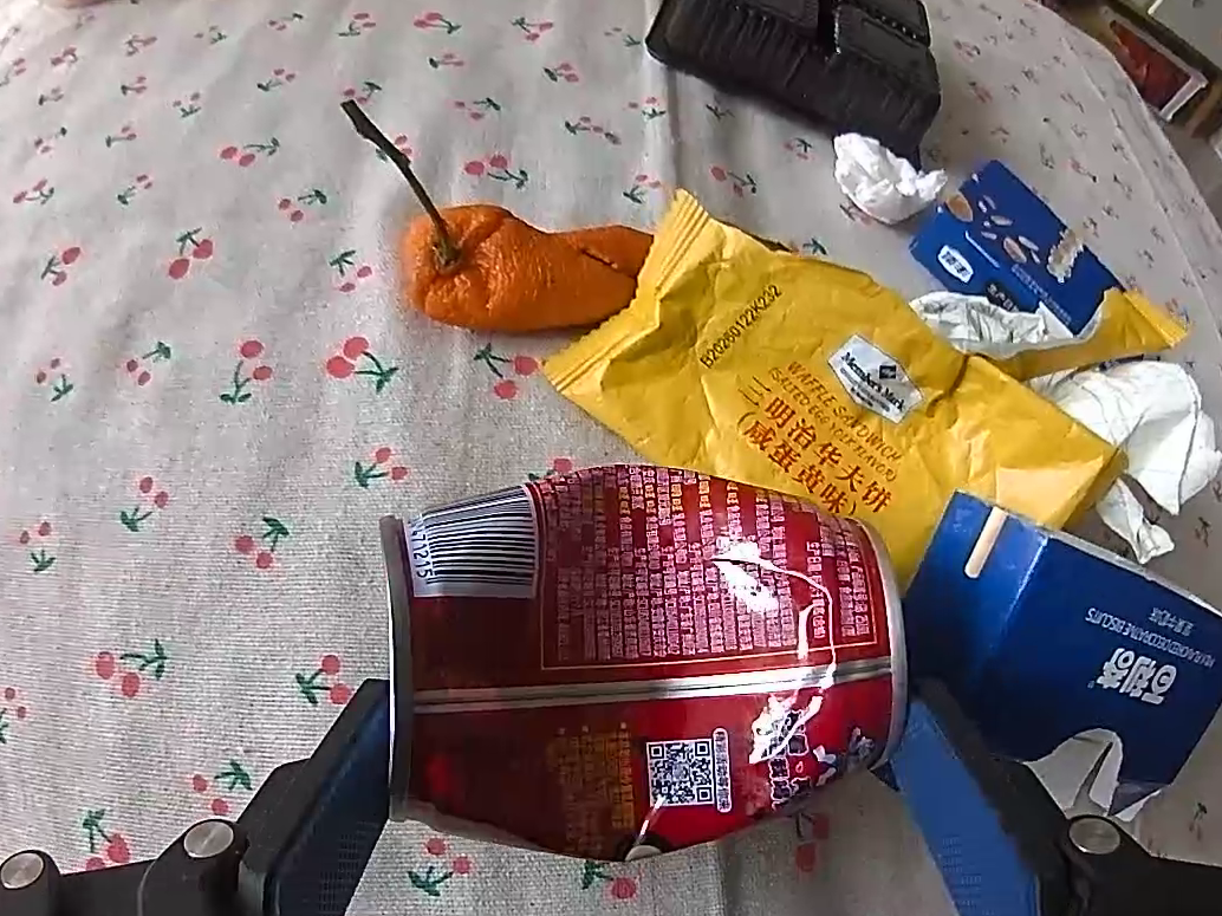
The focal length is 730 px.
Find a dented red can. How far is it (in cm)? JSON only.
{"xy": [643, 644], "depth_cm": 10.2}
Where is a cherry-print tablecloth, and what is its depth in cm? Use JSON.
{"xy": [86, 408], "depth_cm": 13.7}
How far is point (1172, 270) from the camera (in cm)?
29.3
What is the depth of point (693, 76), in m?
0.232
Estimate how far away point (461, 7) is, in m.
0.219
